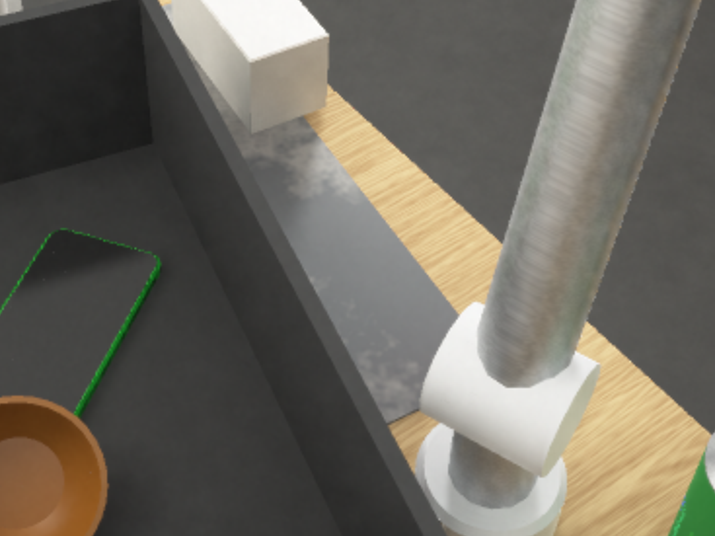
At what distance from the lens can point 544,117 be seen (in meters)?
0.52

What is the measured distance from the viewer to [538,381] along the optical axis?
0.57m

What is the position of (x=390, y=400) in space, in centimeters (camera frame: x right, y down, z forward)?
(1.8, 7.0, 71.7)

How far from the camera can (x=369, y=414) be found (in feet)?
1.86

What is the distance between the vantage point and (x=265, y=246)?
635mm

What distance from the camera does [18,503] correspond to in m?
0.65

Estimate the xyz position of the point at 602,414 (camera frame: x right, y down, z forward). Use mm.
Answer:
(132, 78, 720)

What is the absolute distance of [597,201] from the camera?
1.690 ft

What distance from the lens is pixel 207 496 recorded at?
0.67 meters

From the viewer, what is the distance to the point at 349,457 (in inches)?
23.74

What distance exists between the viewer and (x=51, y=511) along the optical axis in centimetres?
65.7
